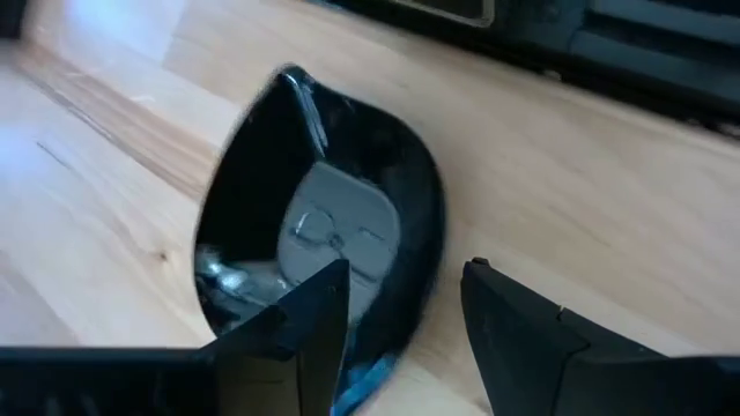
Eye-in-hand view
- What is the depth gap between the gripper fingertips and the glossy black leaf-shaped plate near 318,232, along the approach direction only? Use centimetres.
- Still 1.4 cm.
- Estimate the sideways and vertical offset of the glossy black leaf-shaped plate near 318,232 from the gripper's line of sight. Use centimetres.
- Just 2.8 cm left and 0.8 cm up.
